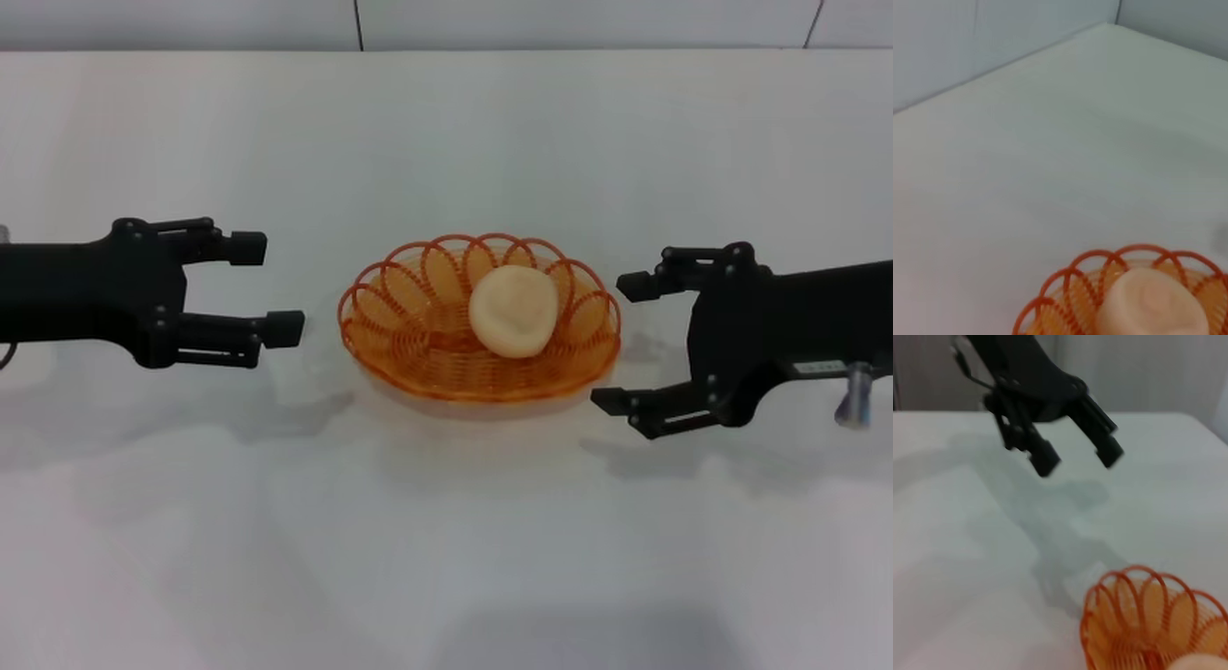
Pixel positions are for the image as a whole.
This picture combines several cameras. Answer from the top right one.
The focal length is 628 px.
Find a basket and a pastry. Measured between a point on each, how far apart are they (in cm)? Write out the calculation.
Basket: at (1054, 303), depth ≈ 35.0 cm
Pastry: at (1149, 307), depth ≈ 34.3 cm
Gap in the image plane ≈ 5.2 cm
Depth gap = 35.0 - 34.3 = 0.7 cm
Distance = sqrt(gap in the image plane^2 + depth gap^2) = sqrt(5.2^2 + 0.7^2) = 5.2 cm
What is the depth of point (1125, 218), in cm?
51.6
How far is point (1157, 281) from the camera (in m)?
0.359
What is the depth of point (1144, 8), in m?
1.002
